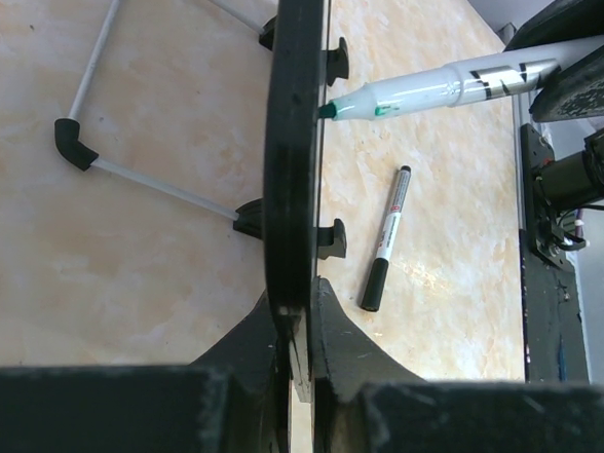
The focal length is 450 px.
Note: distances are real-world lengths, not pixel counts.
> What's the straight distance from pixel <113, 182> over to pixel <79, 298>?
6.1 centimeters.
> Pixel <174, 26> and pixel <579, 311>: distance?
52.4 centimeters.
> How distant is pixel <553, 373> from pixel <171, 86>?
43.7 centimeters.
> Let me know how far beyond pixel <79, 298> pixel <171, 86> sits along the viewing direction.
6.6 centimeters.
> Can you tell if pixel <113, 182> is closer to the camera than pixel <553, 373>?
Yes.
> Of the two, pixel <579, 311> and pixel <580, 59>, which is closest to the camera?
Pixel <580, 59>.
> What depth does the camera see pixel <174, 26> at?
27.9 centimeters.
